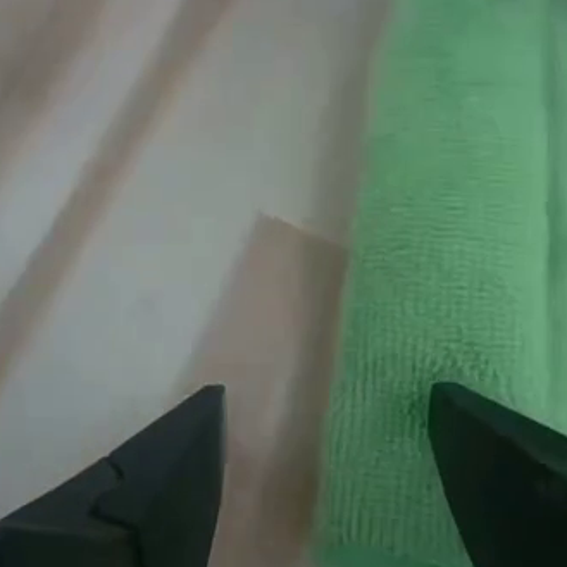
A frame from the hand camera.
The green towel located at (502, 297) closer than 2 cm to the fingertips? no
